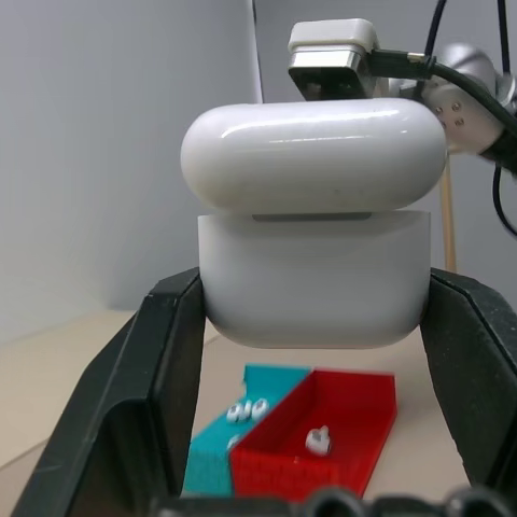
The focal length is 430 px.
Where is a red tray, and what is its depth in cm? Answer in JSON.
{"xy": [273, 463], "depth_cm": 23.8}
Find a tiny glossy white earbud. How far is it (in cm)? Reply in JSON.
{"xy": [318, 442], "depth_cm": 29.2}
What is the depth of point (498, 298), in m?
0.075
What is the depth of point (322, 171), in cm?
7.4
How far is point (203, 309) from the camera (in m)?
0.096
